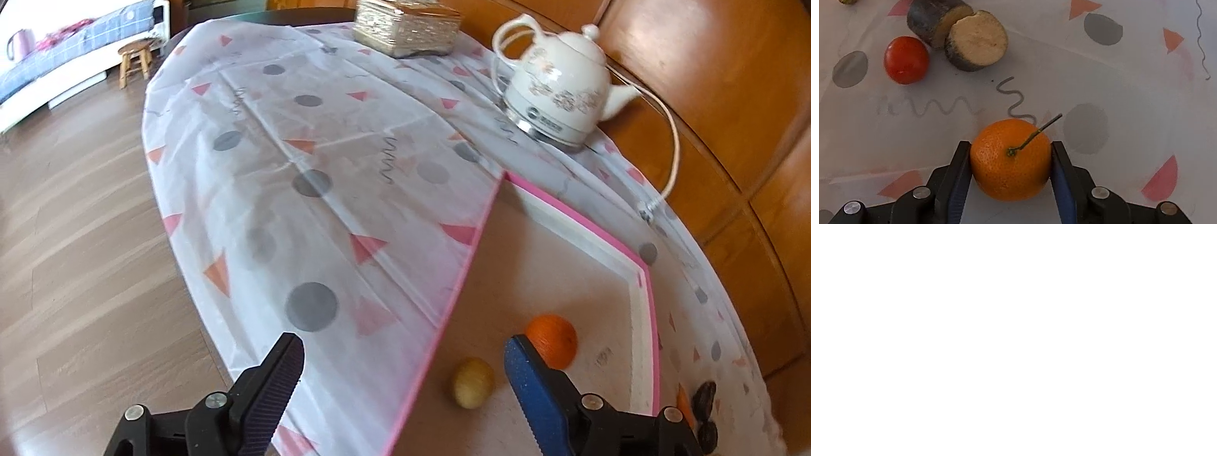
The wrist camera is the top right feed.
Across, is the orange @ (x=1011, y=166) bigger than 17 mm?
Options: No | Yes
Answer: Yes
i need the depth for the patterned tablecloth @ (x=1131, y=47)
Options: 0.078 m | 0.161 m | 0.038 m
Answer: 0.161 m
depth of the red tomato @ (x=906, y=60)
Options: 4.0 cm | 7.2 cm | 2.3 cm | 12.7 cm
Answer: 12.7 cm
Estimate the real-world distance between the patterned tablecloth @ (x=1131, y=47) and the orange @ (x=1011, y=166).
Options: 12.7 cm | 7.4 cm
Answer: 12.7 cm
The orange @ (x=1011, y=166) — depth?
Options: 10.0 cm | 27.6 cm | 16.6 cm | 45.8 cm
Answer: 10.0 cm
